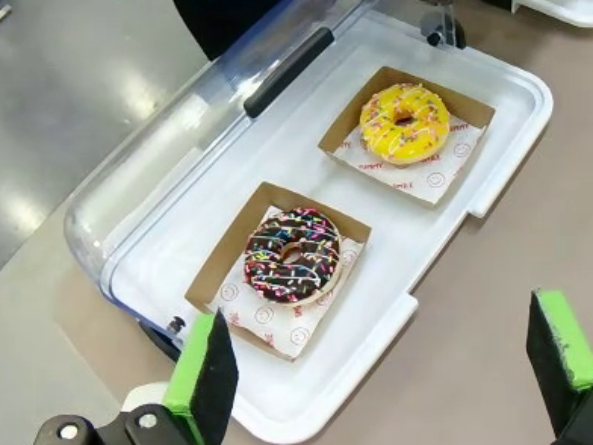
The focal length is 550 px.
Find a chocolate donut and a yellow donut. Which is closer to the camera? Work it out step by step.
Chocolate donut: pixel (291, 261), depth ≈ 49.2 cm
Yellow donut: pixel (406, 120), depth ≈ 57.5 cm
Comparison: 49.2 < 57.5
Closer: chocolate donut
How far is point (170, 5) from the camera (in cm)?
233.5
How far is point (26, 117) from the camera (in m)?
2.085
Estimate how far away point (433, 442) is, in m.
0.413
